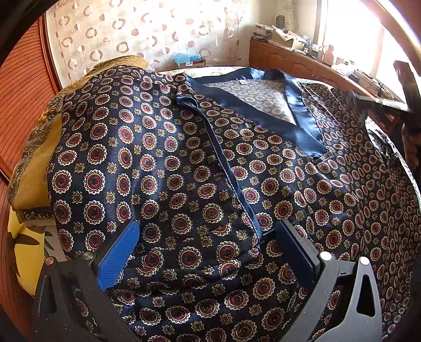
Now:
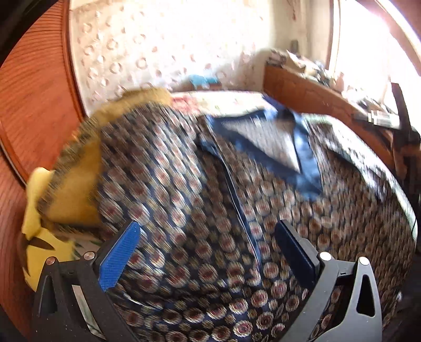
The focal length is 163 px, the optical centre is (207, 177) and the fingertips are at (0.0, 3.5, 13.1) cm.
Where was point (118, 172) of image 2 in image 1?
[77, 139]
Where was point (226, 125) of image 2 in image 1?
[207, 84]
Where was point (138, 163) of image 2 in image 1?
[99, 125]
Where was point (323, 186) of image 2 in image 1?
[326, 145]
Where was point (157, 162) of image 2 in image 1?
[122, 122]
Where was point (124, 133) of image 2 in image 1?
[87, 97]
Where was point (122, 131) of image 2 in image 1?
[85, 95]
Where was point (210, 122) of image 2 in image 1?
[188, 80]
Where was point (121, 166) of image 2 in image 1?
[81, 131]
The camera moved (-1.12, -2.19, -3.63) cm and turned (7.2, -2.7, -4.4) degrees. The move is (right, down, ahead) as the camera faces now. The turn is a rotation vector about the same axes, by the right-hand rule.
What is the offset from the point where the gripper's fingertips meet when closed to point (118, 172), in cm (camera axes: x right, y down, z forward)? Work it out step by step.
Match in image 1: (77, 139)
Lens distortion: too large to triangulate
Estimated depth ≈ 13.7 cm
Right of the camera ≈ -8.4 cm
Down from the camera ≈ -0.5 cm
Offset = (right, down, depth) - fingertips = (-8.4, -0.5, 13.7) - (0.0, 3.5, 13.1) = (-8.4, -4.0, 0.6) cm
Between the fingers? no
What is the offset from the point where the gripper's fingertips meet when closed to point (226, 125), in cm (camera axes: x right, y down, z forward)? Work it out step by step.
Match in image 1: (207, 84)
Lens distortion: too large to triangulate
Estimated depth ≈ 29.1 cm
Right of the camera ≈ 3.6 cm
Down from the camera ≈ -9.5 cm
Offset = (right, down, depth) - fingertips = (3.6, -9.5, 29.1) - (0.0, 3.5, 13.1) = (3.6, -13.0, 16.0) cm
Between the fingers? no
